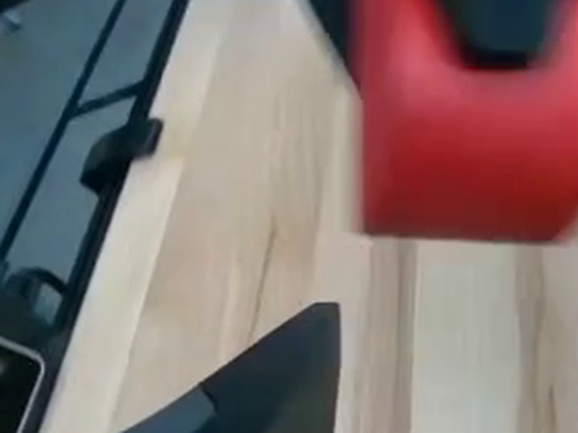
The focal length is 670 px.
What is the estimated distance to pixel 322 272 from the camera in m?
0.272

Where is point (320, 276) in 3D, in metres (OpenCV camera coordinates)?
(0.013, 0.024, 0.271)

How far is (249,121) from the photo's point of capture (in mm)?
360

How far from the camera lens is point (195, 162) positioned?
1.204ft

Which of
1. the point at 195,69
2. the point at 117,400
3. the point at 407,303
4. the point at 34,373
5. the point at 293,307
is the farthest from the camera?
the point at 195,69

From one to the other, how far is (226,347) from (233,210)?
0.073m

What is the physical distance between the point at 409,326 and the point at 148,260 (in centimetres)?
15.6

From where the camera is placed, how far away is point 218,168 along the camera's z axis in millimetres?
352

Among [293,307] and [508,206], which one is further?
[293,307]

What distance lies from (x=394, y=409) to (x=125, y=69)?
241.5 cm

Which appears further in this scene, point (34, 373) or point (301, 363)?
point (34, 373)

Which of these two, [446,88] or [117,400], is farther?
[117,400]

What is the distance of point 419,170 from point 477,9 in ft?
0.062

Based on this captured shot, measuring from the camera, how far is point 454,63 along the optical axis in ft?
0.237

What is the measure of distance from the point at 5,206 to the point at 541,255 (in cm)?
235.3

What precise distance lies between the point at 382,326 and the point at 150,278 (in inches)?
5.35

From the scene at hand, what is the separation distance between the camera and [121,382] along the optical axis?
0.305 m

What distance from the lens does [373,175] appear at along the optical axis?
0.263 ft

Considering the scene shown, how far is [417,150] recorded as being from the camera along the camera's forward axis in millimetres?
75

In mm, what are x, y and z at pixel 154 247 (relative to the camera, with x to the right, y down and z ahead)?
(-65, 15, 346)

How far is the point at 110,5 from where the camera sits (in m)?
2.890

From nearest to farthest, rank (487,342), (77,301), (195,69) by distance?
(487,342)
(77,301)
(195,69)

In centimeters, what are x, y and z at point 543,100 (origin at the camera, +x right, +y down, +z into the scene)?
(2.8, -1.3, 7.0)
